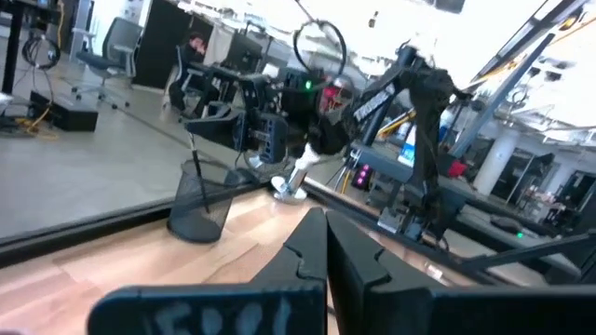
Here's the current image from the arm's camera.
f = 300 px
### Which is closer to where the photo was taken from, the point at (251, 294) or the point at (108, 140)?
the point at (251, 294)

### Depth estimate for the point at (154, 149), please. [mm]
roughly 2325 mm

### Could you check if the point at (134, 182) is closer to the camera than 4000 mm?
yep

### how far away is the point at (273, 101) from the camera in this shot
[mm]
roughly 396 mm

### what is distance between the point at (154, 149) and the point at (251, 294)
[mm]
roughly 2558 mm

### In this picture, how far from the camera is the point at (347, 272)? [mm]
roughly 74 mm

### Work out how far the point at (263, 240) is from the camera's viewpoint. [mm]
roughly 384 mm

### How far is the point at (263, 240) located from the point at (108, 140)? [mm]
roughly 2317 mm

